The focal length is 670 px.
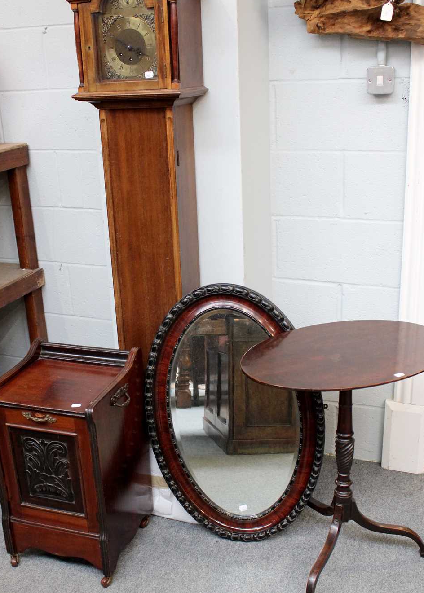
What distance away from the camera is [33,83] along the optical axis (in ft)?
7.95

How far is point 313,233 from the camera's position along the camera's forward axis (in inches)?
88.9

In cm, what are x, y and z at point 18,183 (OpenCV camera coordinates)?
(-73, -43, 252)

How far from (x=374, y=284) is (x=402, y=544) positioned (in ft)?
2.68

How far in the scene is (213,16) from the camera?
6.25ft

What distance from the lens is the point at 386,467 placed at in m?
2.39

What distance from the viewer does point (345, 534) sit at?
210cm

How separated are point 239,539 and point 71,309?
112 centimetres

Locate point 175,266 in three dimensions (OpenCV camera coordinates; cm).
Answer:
(-11, -9, 196)

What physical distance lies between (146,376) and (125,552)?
1.77 feet

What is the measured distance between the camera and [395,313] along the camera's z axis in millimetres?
2247

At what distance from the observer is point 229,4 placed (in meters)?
1.88

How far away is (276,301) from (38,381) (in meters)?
0.87

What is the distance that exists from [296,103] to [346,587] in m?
1.46

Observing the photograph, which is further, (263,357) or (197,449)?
(197,449)

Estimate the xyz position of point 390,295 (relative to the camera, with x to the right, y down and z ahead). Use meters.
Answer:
(0.60, 0.00, 2.23)

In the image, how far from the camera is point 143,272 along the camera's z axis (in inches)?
79.1

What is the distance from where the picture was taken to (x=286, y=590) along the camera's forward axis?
74.6 inches

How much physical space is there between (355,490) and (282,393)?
1.63 ft
